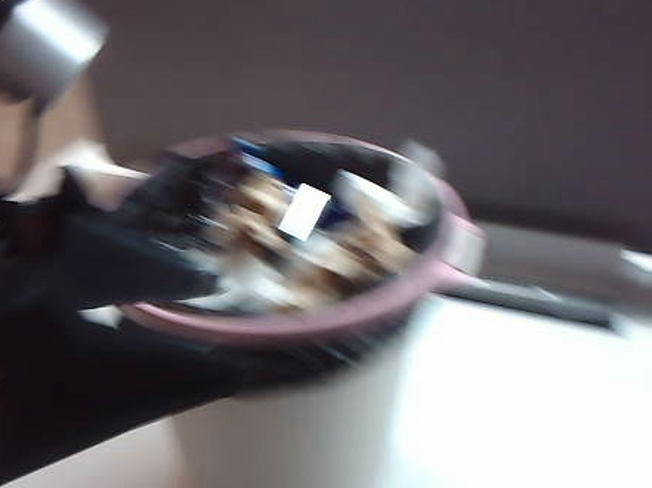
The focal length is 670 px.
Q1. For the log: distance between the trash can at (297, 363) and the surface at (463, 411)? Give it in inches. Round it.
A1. 13 in

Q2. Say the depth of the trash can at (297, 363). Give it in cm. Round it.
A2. 37 cm

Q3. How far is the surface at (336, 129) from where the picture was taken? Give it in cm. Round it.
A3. 86 cm

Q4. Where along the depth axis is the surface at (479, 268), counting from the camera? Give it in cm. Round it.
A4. 83 cm

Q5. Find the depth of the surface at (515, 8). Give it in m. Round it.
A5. 0.71 m

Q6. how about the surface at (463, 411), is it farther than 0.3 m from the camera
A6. yes

